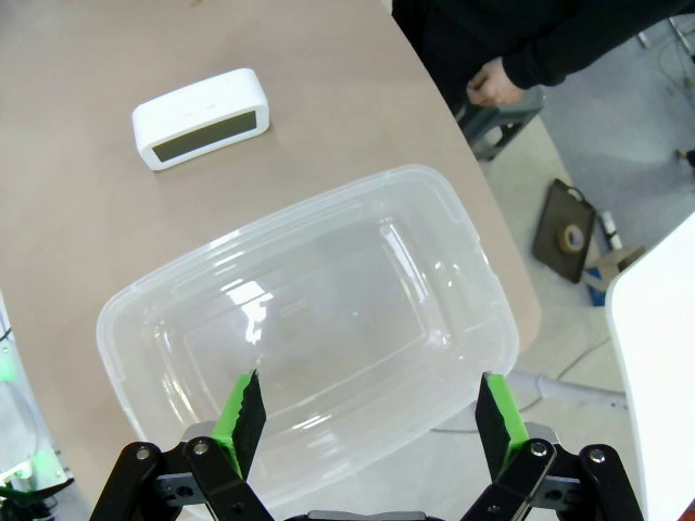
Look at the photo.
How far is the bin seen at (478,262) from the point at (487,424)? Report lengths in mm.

roughly 236 millimetres

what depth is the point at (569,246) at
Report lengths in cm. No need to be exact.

roughly 147 centimetres

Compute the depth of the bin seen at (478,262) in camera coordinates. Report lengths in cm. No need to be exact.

roughly 33 centimetres

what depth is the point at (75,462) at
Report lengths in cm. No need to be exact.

roughly 33 centimetres

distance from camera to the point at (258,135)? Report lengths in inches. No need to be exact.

roughly 16 inches

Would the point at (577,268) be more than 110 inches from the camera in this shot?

no

